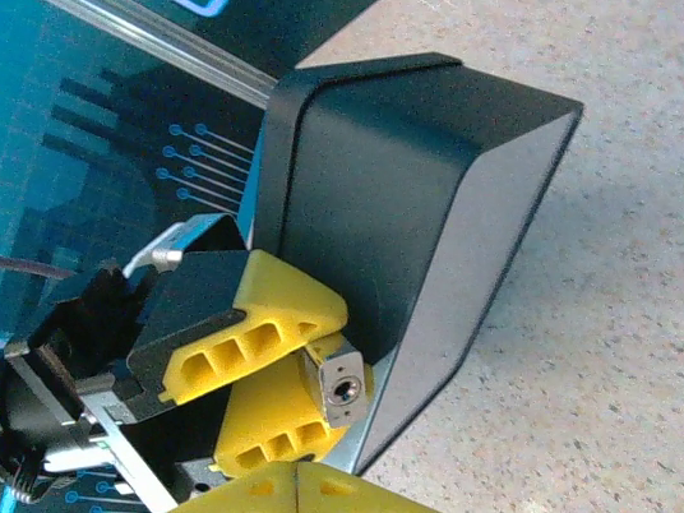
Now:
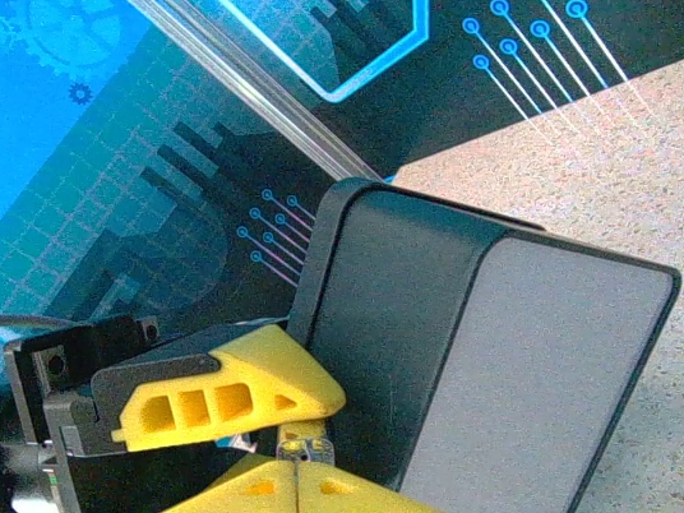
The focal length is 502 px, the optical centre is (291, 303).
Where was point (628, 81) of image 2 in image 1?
out of view
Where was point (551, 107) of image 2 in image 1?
out of view
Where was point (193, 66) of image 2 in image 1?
[56, 14]
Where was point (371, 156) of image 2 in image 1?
[264, 61]
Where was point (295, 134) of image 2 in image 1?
[183, 60]
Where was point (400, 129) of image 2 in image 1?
[284, 27]
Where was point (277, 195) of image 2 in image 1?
[185, 128]
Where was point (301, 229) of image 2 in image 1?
[219, 154]
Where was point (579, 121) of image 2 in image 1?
out of view
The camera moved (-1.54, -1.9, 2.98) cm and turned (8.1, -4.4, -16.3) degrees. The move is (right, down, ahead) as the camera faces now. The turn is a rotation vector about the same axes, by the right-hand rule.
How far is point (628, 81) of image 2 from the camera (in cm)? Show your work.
Match in image 1: out of view, so can't triangulate
Depth by eye: about 45.7 cm
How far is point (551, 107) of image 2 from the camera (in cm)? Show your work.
Match in image 1: out of view, so can't triangulate
Depth by eye: about 53.1 cm
